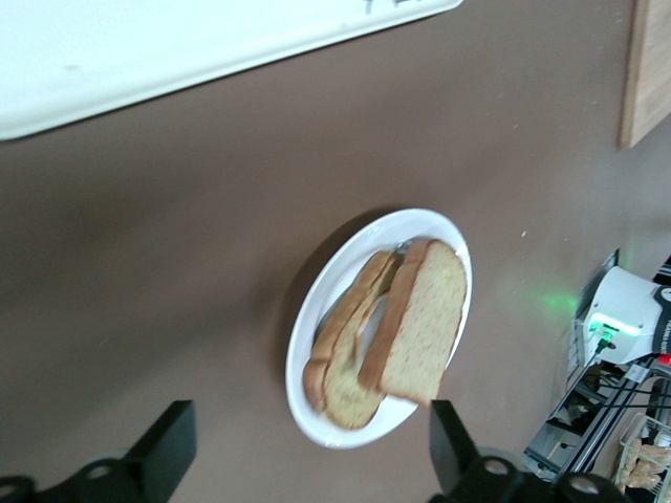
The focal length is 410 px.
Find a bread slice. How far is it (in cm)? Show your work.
Location: (406, 358)
Endpoints: (394, 395), (445, 243)
Apparent span = sqrt((445 - 394)^2 + (395 - 243)^2) = 160 px
True span ≈ 13.5 cm
Distance from the camera = focal length * true span / apparent span = 410 * 13.5 / 160 = 34.6 cm
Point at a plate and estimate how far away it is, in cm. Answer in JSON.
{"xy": [402, 225], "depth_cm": 34.0}
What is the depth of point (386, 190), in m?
0.35
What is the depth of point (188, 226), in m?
0.25
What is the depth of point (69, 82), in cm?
19.5
